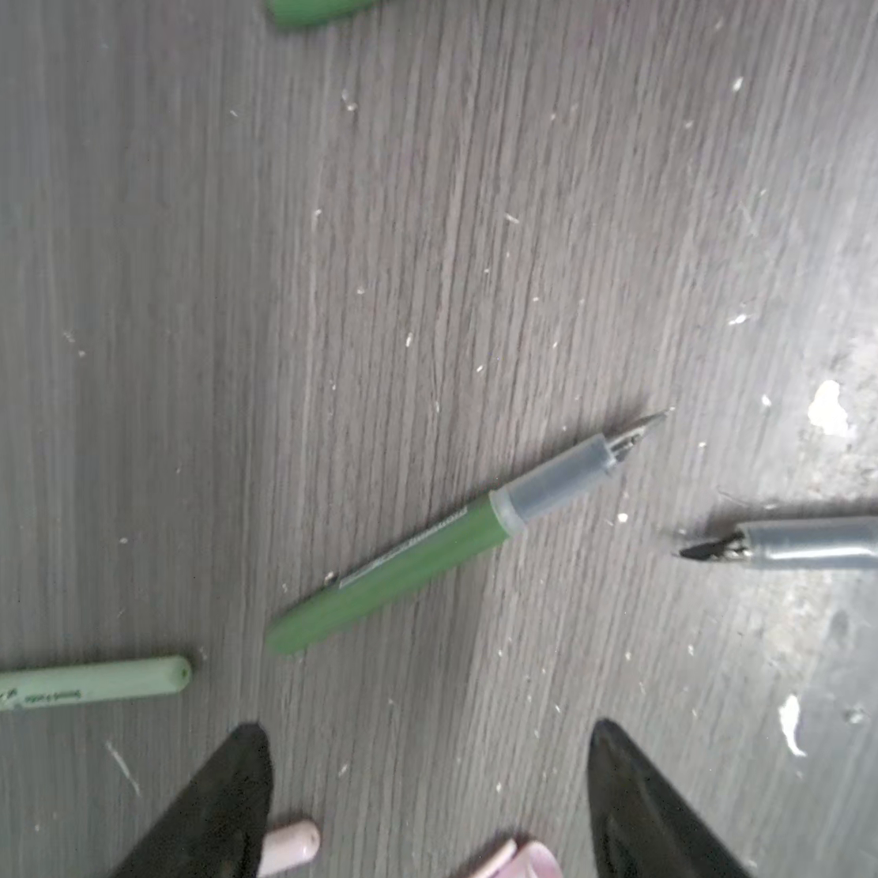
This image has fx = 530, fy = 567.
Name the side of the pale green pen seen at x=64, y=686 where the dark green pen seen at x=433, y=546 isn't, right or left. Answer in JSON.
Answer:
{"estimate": "left"}
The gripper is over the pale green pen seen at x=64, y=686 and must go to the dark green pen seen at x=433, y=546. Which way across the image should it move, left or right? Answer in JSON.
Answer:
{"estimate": "right"}
